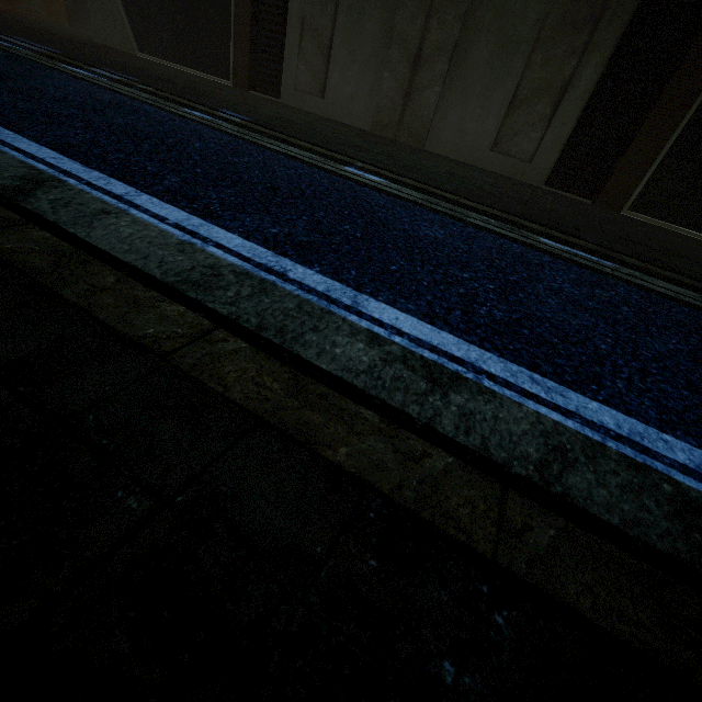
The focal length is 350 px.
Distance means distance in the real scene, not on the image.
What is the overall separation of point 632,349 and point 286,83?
11506 mm

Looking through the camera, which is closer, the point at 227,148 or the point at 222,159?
the point at 222,159

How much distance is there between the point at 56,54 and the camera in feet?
24.2

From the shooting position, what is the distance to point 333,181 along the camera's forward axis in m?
4.17

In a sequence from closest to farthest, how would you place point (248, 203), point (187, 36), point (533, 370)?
point (533, 370)
point (248, 203)
point (187, 36)

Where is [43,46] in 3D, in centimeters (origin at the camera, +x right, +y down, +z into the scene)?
(-673, -666, 768)

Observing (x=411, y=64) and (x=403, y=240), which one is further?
(x=411, y=64)

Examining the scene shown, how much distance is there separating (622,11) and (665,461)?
9436 millimetres

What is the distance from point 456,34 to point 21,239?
32.2 ft

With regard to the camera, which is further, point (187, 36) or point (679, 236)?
point (187, 36)

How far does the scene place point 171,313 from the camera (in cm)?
148

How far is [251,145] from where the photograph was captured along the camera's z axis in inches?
186

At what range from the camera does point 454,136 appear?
8797 mm

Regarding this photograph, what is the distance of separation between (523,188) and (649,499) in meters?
7.88

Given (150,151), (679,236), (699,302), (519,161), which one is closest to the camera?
(150,151)

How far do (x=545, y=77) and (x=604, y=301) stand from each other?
7353mm

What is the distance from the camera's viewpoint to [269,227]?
2.55 meters

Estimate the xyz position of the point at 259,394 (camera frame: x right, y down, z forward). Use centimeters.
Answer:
(-32, 15, 124)

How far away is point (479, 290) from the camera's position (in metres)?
2.54

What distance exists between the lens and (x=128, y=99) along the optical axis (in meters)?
5.32

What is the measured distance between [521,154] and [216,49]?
9526 mm

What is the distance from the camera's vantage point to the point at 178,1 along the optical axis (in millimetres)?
10484

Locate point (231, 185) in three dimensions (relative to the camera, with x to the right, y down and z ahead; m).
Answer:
(-1.06, -1.47, 3.13)
